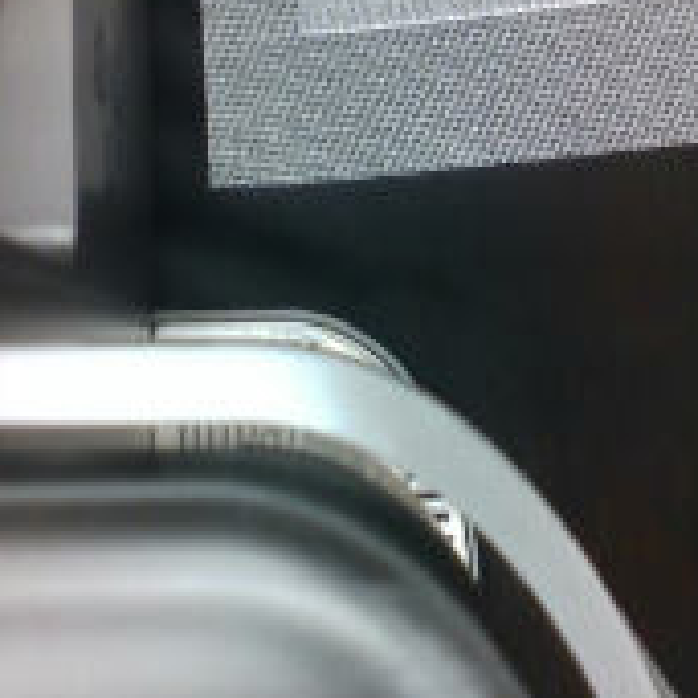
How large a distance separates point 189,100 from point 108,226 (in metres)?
0.102

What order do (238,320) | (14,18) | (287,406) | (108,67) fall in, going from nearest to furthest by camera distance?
(287,406) → (14,18) → (108,67) → (238,320)

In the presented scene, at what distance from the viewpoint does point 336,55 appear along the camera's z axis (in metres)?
0.424

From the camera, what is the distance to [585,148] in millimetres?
424

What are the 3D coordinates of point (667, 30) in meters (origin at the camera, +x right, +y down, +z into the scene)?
(0.133, -0.089, 0.425)

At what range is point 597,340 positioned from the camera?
1.385ft

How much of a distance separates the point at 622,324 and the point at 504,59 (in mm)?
89

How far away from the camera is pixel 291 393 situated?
0.129 meters

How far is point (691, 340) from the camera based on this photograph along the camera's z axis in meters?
0.422

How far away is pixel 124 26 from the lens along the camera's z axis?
36.2 cm

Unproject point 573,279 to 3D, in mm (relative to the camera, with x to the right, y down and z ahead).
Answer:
(94, -19, 422)

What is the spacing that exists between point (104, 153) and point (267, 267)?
10.9cm

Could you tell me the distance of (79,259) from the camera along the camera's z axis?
288 mm

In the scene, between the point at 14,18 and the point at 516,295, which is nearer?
the point at 14,18

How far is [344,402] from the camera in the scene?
129 millimetres

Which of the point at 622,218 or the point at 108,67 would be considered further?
the point at 622,218

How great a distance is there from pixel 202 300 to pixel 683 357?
0.201 m

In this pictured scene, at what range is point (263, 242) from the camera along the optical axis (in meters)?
0.420

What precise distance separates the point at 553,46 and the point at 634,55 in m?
0.034

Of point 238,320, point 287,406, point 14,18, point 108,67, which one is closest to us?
point 287,406

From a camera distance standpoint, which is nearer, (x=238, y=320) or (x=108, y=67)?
(x=108, y=67)

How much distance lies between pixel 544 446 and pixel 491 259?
0.057 meters

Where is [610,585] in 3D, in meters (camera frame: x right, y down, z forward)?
(0.109, 0.066, 0.422)
